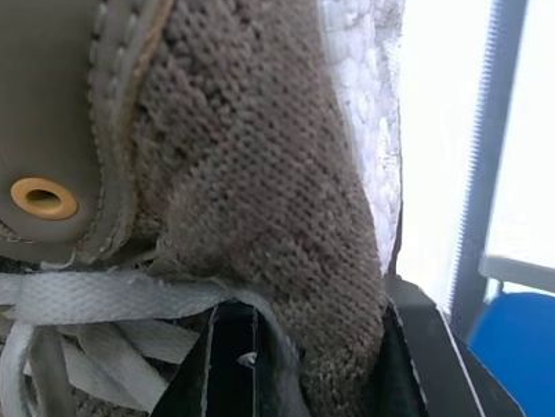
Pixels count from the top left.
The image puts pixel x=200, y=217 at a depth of 6.5 cm.
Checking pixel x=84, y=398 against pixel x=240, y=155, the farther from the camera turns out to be pixel x=84, y=398.
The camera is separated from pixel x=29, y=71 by 6.1 cm.
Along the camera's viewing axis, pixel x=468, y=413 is 6.5 cm out.
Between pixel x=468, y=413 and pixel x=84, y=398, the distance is 7.6 cm.
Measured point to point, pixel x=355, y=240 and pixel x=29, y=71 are 4.4 cm apart.
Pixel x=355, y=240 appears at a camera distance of 7.2 cm.
